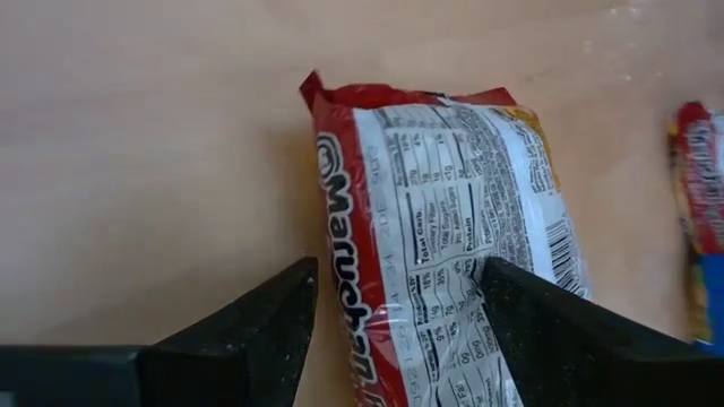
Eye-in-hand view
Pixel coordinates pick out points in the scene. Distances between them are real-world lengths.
The distance from pixel [460, 328] to pixel [167, 280] is 8.0 centimeters.
Looking through the camera, pixel [610, 97] is about 22.1 centimeters away.
The camera sees pixel [703, 77] at a depth of 29.8 centimeters.
The camera sees pixel [167, 280] at a depth of 9.6 centimeters.
The estimated distance from pixel [703, 77] to pixel [610, 97] is 15.5 centimeters.
